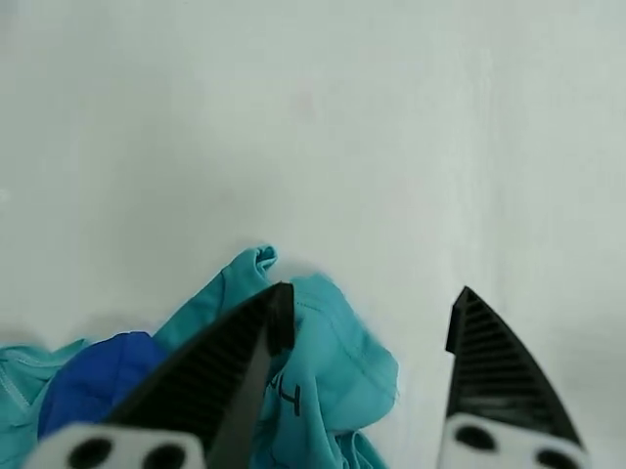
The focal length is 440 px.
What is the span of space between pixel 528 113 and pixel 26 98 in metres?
0.390

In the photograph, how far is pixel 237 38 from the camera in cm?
31.9

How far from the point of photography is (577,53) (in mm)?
252

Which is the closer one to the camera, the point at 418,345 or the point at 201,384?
the point at 201,384

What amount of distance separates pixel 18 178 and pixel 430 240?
0.340 m

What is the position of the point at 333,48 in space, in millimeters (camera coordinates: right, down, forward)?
(13, -125, 296)

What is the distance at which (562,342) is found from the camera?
24.2 cm

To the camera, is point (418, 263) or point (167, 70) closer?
point (418, 263)

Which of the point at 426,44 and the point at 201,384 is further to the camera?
the point at 426,44

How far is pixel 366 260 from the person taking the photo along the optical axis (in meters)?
0.276

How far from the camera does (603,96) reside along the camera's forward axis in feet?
0.808

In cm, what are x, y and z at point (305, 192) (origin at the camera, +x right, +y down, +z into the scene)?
(-0.5, -2.8, 29.2)

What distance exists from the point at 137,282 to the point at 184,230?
0.178 feet

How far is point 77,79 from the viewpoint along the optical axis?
0.361 m

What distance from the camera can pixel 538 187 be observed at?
0.825 feet

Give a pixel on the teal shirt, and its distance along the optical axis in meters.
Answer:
[333, 362], 0.242 meters

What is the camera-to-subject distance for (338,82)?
29.3 centimetres

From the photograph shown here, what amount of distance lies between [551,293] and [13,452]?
386mm
